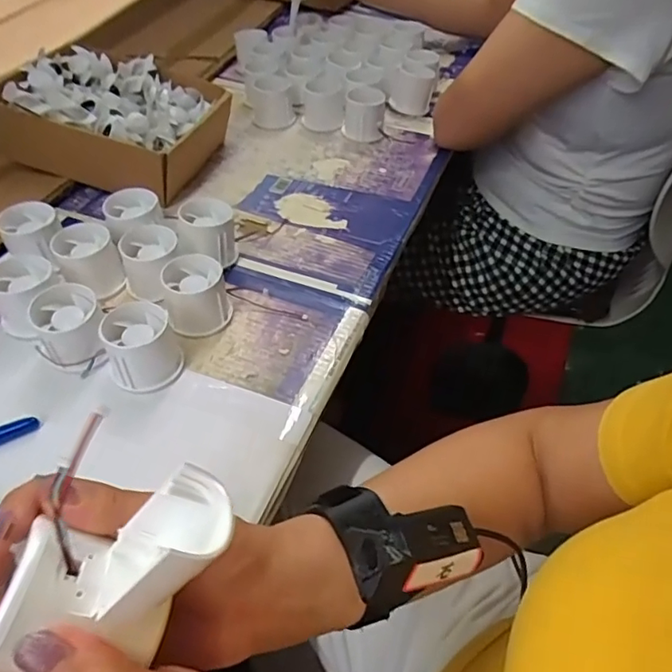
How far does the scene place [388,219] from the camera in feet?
1.985

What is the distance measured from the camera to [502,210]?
2.629 feet

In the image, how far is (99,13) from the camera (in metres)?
1.043

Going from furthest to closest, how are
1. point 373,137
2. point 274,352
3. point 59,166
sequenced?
1. point 373,137
2. point 59,166
3. point 274,352

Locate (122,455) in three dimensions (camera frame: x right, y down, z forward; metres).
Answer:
(-0.162, 0.090, 0.416)

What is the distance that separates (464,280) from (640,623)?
0.638 m

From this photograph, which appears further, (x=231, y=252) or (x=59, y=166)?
(x=59, y=166)

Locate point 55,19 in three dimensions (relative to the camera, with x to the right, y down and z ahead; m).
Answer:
(-0.521, -0.588, 1.019)

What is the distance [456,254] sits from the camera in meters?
0.815

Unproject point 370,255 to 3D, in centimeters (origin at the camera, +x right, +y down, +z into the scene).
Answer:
(3.5, -8.3, 56.2)

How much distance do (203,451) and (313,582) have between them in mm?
178

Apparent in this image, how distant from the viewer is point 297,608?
0.258 m

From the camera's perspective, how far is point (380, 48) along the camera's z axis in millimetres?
800

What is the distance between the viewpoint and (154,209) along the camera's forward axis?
539 mm

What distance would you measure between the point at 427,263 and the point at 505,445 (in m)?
0.511

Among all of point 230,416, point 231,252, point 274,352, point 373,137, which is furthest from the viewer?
point 373,137

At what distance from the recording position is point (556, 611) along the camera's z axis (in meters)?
0.242

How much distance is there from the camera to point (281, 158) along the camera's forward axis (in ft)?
2.269

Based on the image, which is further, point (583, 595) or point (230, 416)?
point (230, 416)

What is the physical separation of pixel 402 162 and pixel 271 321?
313 millimetres

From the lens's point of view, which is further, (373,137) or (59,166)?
(373,137)

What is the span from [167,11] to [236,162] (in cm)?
60.1

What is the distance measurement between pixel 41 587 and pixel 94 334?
0.265 metres
